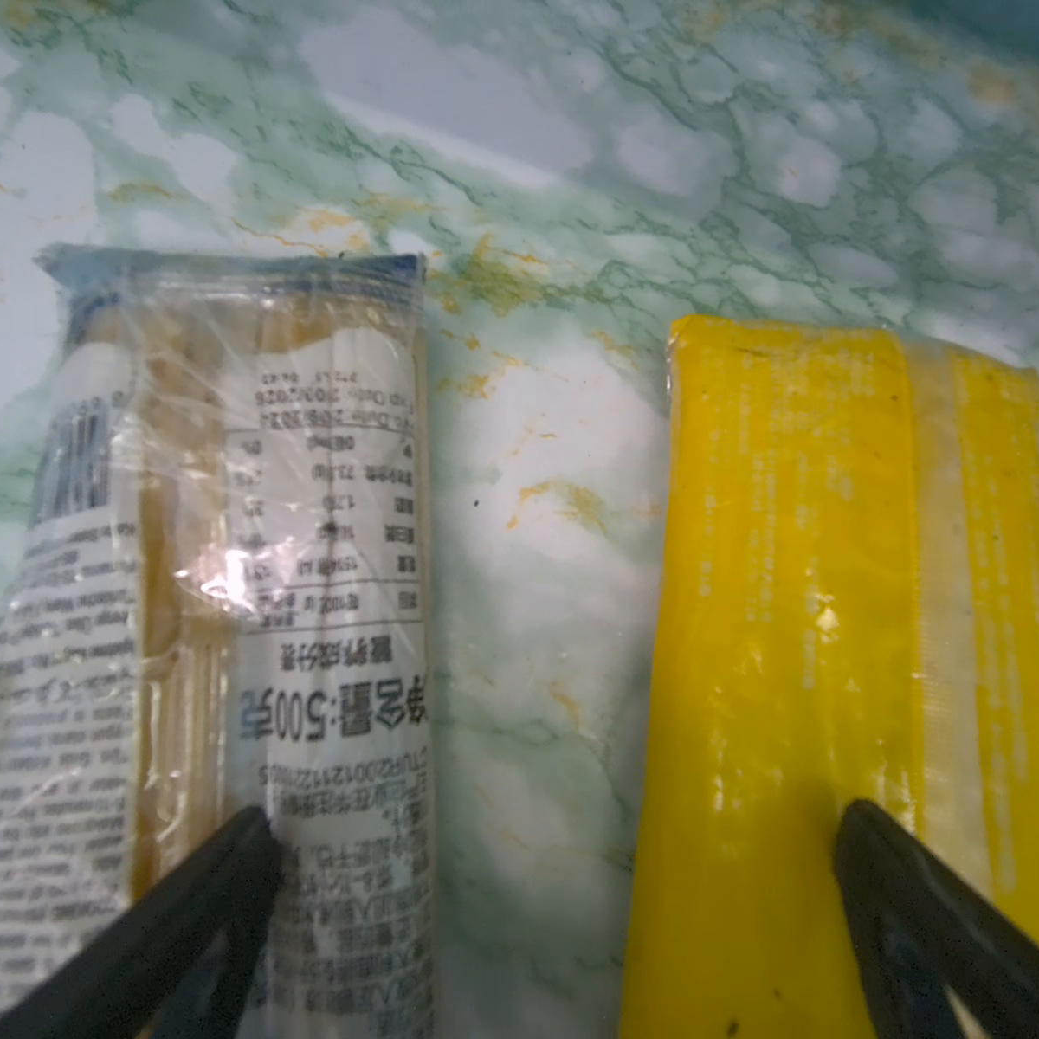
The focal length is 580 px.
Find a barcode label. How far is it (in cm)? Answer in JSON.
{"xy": [72, 481], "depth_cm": 10.0}
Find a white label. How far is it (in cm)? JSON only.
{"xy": [37, 838], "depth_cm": 8.5}
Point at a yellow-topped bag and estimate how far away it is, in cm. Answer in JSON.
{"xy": [857, 658], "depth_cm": 10.3}
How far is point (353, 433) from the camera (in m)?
0.11
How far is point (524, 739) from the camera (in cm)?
12.5
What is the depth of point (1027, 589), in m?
0.11
